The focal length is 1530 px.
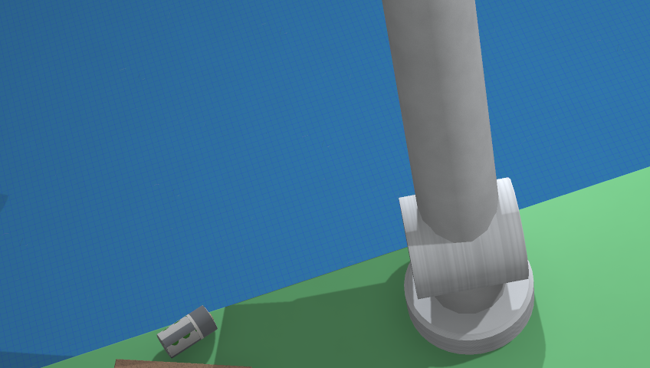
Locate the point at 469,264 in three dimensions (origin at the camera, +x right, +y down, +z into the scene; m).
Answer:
(0.119, 0.067, 1.265)

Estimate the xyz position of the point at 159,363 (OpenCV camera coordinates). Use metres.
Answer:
(-0.147, 0.159, 1.358)

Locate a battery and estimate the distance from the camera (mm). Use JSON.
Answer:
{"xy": [187, 331], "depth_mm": 1386}

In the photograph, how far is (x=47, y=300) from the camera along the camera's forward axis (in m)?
2.21

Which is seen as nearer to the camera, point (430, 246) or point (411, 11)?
point (411, 11)

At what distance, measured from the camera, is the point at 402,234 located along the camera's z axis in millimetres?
2189

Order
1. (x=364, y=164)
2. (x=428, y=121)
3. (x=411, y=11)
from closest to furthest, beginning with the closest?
(x=411, y=11) < (x=428, y=121) < (x=364, y=164)

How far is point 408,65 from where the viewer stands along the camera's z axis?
1142 millimetres

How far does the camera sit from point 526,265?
1271 millimetres

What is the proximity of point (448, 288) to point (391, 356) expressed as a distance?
0.12 m

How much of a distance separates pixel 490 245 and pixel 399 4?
25.3cm

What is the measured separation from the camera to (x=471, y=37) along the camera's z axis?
3.722 feet

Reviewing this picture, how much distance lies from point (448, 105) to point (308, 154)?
113.5cm

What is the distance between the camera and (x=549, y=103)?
7.478 ft

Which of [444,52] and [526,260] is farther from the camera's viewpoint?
[526,260]

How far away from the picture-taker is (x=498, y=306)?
4.413 ft

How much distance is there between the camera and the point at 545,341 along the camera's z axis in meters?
1.36

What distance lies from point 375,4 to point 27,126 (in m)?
0.58
